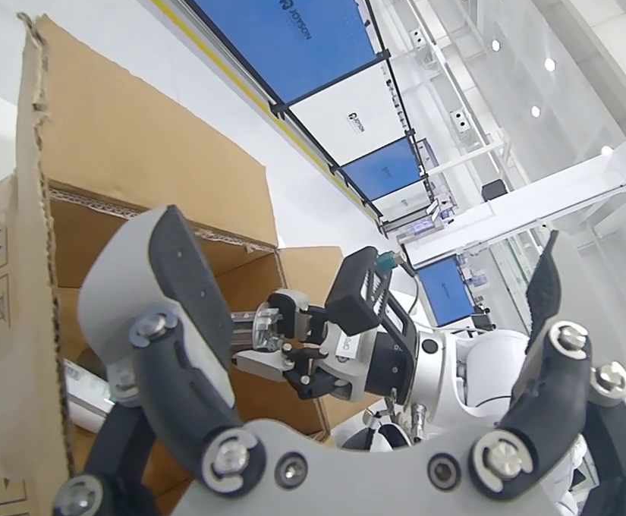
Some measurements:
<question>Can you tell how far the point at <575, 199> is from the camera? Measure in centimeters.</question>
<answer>Approx. 485.9 cm</answer>
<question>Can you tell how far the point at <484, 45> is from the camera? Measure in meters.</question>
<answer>Approx. 6.182 m</answer>
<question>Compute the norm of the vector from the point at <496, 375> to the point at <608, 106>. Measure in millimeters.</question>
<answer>Approx. 6225 mm</answer>
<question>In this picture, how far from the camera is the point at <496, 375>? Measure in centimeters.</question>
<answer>Approx. 30.2 cm</answer>
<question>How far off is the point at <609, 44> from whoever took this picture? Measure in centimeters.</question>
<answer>Approx. 386.7 cm</answer>
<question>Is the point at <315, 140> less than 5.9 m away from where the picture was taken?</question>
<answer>Yes</answer>
